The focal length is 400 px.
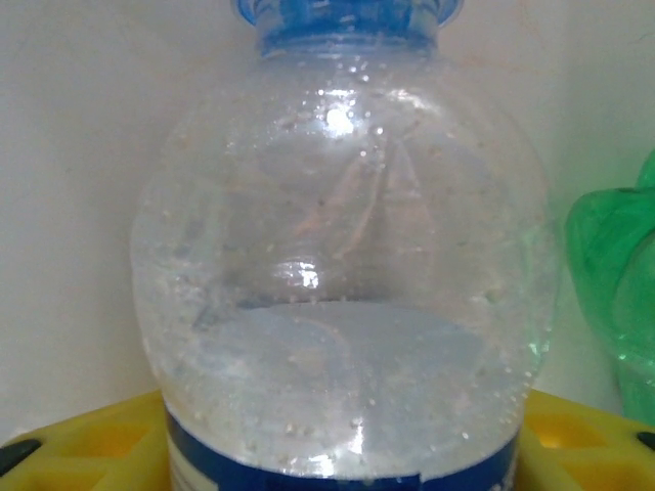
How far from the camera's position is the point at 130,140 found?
7.8cm

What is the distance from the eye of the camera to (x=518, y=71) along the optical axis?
3.73 inches

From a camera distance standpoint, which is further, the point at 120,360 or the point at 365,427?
the point at 120,360

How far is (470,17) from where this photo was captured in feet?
0.293

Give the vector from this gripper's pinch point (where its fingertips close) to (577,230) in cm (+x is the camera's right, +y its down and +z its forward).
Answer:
(6.2, -3.8, 0.8)

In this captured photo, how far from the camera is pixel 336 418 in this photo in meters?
0.058

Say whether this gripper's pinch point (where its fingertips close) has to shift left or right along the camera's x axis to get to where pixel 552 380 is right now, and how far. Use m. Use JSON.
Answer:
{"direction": "right", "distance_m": 0.064}

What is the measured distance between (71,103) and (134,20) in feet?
0.063

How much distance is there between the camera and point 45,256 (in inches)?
3.07

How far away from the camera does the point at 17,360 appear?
0.264 feet

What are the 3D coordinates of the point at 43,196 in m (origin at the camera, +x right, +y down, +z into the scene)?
(-0.054, -0.009, 0.076)

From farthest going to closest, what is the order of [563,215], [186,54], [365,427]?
[563,215]
[186,54]
[365,427]

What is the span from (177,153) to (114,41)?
0.023 metres

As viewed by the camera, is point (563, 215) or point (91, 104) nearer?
point (91, 104)

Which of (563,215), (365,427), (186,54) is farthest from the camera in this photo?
(563,215)

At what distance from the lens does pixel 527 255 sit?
106 millimetres

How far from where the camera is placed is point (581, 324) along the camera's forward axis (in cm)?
11.5

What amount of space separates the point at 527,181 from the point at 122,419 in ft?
0.343

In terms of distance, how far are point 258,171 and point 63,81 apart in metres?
0.039

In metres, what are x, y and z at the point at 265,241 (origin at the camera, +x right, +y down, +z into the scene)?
(-0.014, -0.001, 0.091)

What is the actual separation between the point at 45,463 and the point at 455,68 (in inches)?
4.19

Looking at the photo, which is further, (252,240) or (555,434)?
(252,240)

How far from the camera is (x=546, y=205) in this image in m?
0.105

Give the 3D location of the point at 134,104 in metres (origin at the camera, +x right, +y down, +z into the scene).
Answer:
(-0.037, -0.027, 0.077)

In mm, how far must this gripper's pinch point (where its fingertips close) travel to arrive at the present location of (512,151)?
73
